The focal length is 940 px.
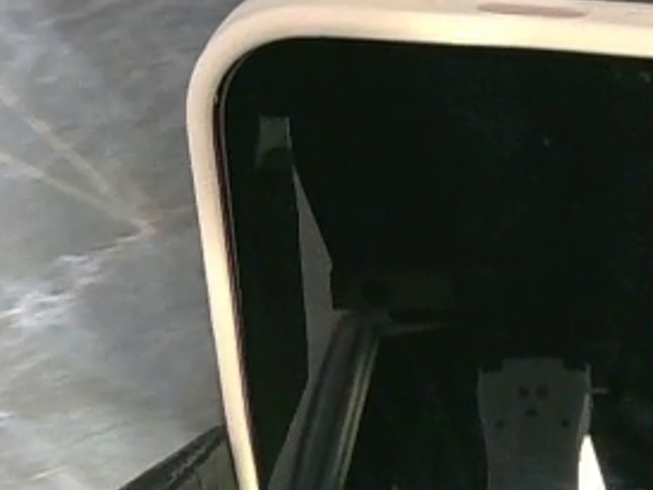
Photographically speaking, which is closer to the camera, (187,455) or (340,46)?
(340,46)

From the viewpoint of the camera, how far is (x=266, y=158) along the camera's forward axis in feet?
0.373

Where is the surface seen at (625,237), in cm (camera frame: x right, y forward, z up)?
(3.7, 11.3, 0.1)

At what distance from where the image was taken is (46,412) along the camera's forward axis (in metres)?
0.154

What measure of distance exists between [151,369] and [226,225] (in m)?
0.039

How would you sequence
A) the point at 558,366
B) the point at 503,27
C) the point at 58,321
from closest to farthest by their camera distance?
the point at 503,27 < the point at 558,366 < the point at 58,321

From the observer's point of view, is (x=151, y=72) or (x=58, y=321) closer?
(x=151, y=72)

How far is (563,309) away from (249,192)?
42mm

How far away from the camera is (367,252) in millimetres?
119

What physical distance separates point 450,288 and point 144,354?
0.166 ft

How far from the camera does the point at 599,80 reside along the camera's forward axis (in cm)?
10.3

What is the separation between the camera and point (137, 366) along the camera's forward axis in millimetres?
147

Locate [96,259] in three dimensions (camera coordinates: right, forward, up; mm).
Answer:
(-31, 137, -2)

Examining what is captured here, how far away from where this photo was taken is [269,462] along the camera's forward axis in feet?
0.450

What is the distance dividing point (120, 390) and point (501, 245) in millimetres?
67

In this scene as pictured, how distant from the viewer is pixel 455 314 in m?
0.122

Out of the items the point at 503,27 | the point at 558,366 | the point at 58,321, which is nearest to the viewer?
the point at 503,27

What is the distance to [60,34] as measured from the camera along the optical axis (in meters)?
0.120

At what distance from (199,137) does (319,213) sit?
0.016 metres

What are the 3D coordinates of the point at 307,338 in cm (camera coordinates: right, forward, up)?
(-0.2, 12.6, -1.2)

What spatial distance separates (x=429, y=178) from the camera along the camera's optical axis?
0.369 ft

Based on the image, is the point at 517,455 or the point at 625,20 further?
the point at 517,455

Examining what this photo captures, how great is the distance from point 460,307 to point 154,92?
0.046 m
